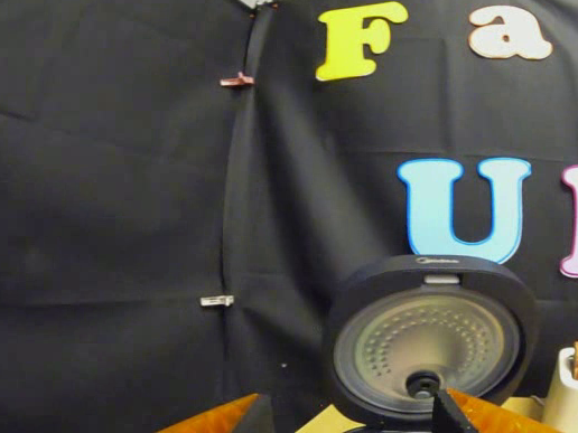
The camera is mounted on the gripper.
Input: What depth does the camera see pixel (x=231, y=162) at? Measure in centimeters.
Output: 109 centimeters
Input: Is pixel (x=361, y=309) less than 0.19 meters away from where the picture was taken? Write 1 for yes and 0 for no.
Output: 0
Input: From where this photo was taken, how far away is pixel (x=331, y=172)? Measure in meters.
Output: 0.99 meters
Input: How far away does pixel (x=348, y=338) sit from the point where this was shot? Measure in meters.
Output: 0.36 meters
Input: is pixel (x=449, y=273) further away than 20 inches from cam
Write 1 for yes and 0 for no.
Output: 0
